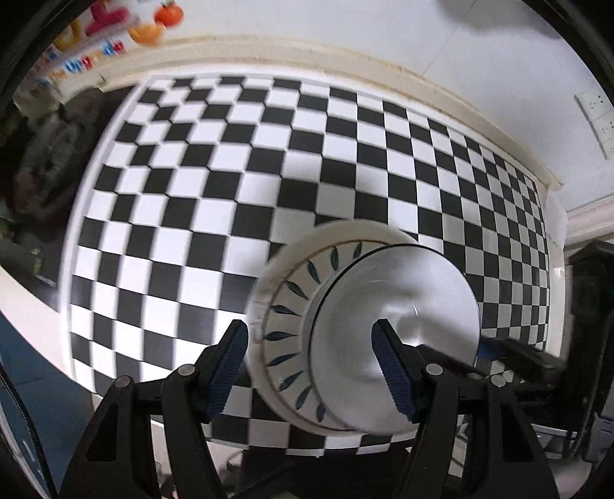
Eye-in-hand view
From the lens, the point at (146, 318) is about 20.8 centimetres away.
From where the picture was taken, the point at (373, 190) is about 27.0 centimetres away.
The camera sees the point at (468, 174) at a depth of 30.7 centimetres.
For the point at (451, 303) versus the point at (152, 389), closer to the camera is the point at (152, 389).
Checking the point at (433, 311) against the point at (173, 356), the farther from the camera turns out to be the point at (173, 356).
